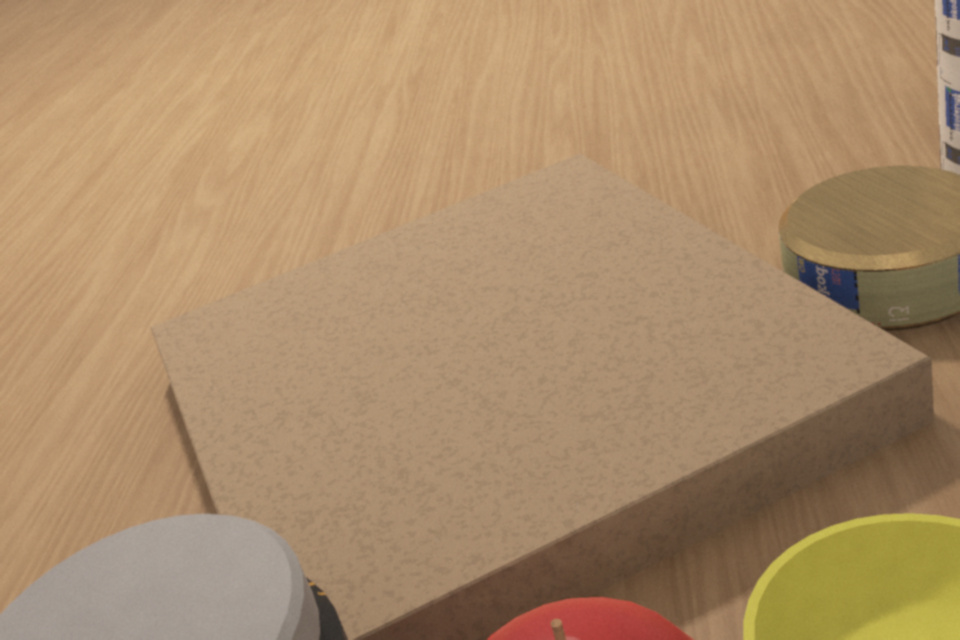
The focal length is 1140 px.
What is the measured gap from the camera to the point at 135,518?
0.47 m

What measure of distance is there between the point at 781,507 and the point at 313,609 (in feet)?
0.65

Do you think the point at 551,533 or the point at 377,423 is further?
the point at 377,423

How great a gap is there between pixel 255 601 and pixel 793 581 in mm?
169

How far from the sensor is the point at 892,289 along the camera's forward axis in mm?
437

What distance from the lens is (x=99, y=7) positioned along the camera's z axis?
1402mm

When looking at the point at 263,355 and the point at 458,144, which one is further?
the point at 458,144

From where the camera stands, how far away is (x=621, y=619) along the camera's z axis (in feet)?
0.89

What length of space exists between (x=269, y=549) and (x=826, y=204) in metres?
0.32

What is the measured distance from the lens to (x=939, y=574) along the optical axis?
0.33 m

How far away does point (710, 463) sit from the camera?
1.199ft

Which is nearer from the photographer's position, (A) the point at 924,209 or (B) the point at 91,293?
(A) the point at 924,209

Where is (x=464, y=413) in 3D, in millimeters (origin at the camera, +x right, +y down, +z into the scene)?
(-6, 35, 422)

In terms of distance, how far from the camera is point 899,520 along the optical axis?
1.094 feet

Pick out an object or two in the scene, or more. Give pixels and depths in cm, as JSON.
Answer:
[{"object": "can", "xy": [879, 244], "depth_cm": 44.2}]

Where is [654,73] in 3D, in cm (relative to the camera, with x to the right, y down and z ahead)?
(11.6, -16.4, 75.6)

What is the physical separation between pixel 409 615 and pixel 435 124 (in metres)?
0.49

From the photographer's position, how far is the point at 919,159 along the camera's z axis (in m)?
0.57
